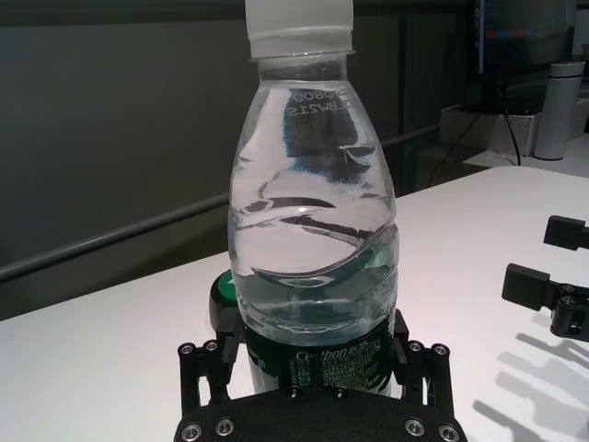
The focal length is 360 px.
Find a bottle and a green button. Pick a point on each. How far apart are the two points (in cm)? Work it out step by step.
Bottle: at (314, 241), depth ≈ 11.1 cm
Green button: at (225, 284), depth ≈ 30.8 cm
Gap across the image ≈ 7.9 cm
Depth gap = 30.8 - 11.1 = 19.7 cm
Total distance = √(gap across the image² + depth gap²) = √(7.9² + 19.7²) = 21.2 cm
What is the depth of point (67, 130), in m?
0.692
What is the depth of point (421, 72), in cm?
117.3
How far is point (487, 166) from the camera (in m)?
0.818
